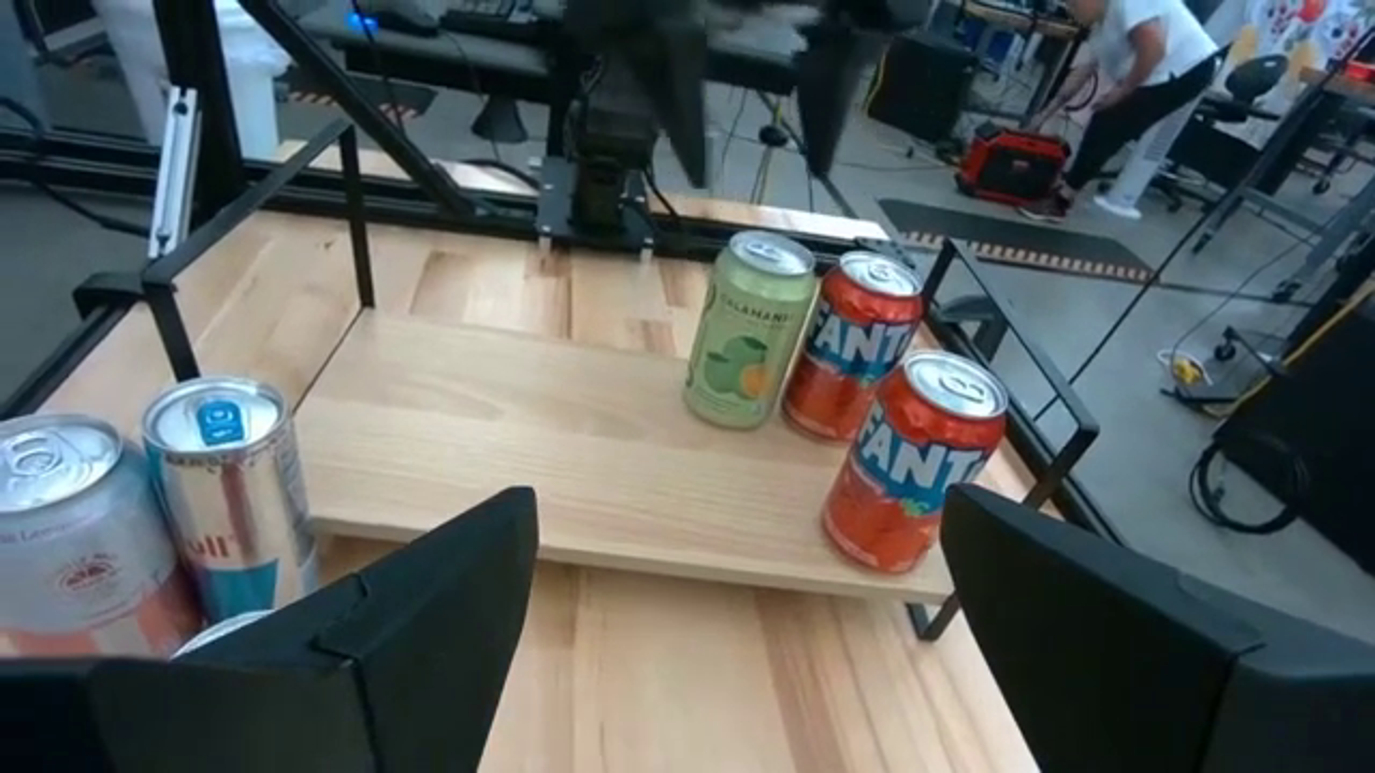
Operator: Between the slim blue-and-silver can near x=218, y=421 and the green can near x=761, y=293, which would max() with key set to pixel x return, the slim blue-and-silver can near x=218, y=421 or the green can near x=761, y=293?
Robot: The green can
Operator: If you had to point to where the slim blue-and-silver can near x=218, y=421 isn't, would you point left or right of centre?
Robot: Right
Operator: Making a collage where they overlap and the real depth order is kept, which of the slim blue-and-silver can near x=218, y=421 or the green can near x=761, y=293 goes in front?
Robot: The slim blue-and-silver can
